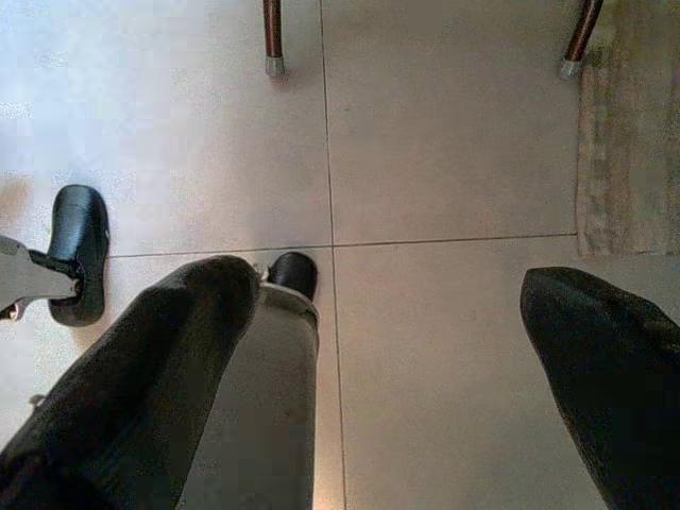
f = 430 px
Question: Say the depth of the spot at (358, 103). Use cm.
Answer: About 60.3 cm

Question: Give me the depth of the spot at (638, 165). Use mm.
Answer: About 629 mm

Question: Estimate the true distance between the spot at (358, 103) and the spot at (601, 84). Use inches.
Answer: About 14.0 in

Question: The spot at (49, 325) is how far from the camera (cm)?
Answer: About 62.0 cm

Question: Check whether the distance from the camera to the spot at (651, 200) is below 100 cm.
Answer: Yes

